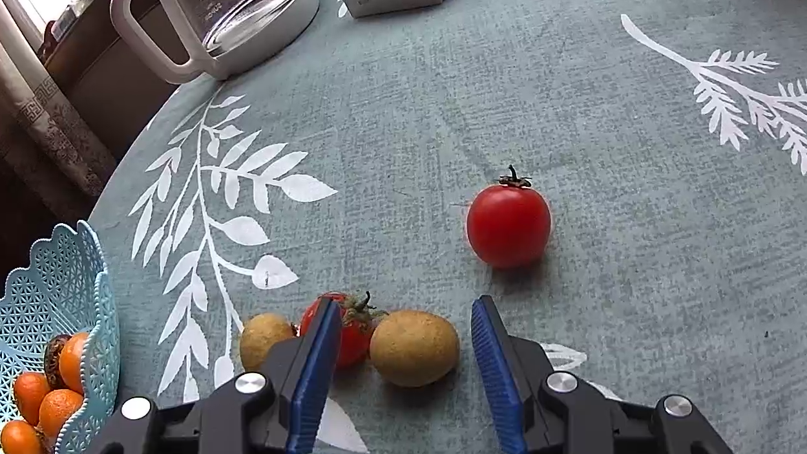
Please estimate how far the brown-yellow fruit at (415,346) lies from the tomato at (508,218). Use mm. About 50 millimetres
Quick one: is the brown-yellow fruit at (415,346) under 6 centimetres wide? Yes
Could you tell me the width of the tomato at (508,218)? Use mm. About 29 millimetres
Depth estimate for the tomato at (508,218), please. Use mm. About 126 millimetres
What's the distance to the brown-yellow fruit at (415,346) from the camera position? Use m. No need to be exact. About 0.11 metres
